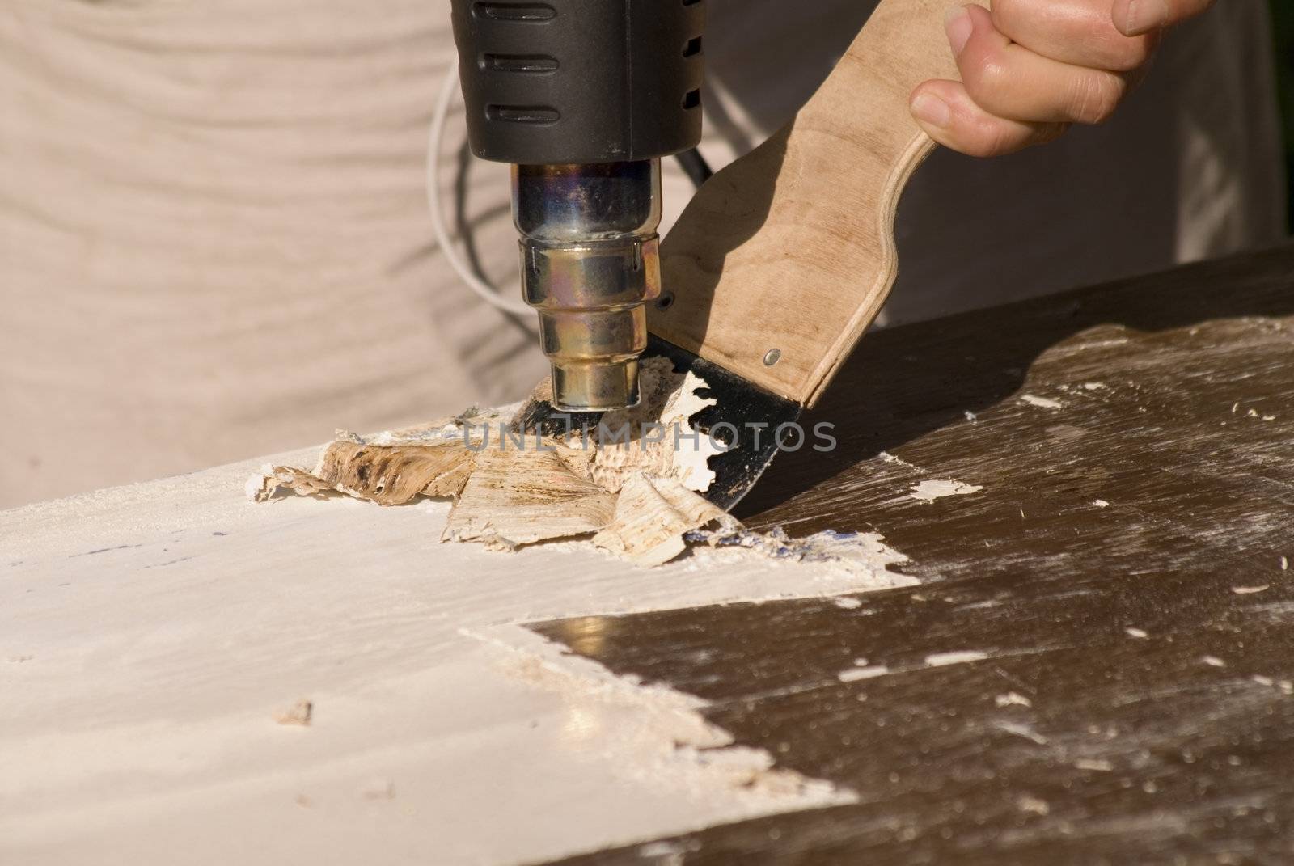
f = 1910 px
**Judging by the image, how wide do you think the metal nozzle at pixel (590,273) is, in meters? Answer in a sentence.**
The estimated width of the metal nozzle at pixel (590,273) is 0.040 m.

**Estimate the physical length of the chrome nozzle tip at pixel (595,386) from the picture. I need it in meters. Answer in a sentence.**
The object referred to as the chrome nozzle tip at pixel (595,386) is roughly 0.026 m long.

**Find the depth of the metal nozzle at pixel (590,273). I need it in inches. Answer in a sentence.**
Relative to the camera, the metal nozzle at pixel (590,273) sits at a depth of 22.4 in.

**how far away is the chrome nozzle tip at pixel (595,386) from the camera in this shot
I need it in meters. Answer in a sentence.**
Measured from the camera, the chrome nozzle tip at pixel (595,386) is 0.591 m away.

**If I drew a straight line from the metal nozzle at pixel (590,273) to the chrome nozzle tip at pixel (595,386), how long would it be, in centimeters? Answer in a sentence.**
In the real scene, the metal nozzle at pixel (590,273) and the chrome nozzle tip at pixel (595,386) are separated by 4.0 cm, point to point.

